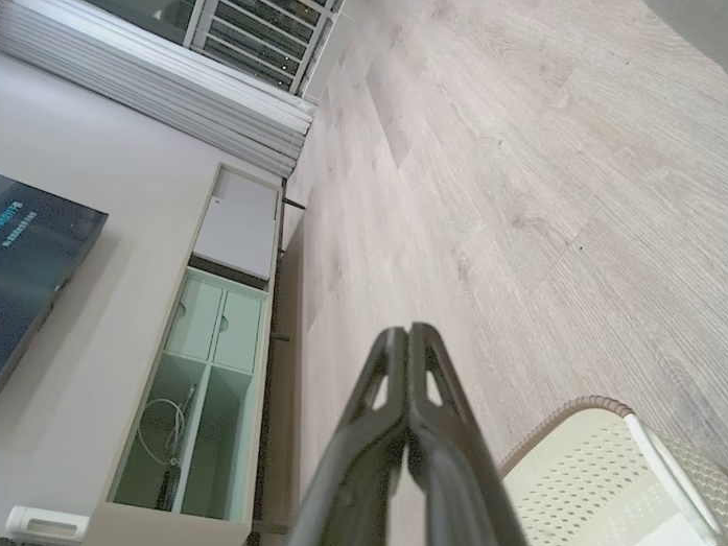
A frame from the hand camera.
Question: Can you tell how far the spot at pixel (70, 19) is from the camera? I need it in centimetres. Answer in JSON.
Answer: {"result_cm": 359.4}

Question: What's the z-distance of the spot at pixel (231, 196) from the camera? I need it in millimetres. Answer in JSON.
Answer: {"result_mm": 2657}

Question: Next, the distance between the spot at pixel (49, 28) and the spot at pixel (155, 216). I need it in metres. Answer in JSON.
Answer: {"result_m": 1.753}

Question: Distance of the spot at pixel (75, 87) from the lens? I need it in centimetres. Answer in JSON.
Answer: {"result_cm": 378.5}

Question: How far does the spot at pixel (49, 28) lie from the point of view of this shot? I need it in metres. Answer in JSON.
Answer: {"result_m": 3.585}

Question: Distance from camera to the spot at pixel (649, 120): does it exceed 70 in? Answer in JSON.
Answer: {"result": false}

